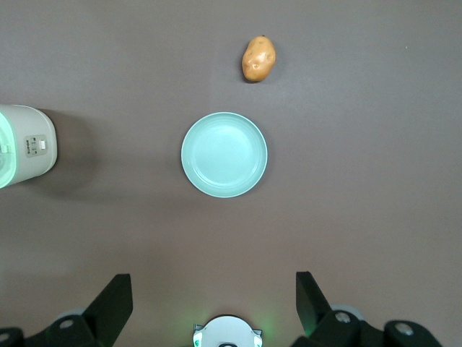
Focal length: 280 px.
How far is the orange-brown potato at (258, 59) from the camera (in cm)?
55.4
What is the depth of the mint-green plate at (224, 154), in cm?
64.0
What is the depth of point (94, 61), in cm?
62.1
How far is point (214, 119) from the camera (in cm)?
63.1
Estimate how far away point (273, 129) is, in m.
0.652
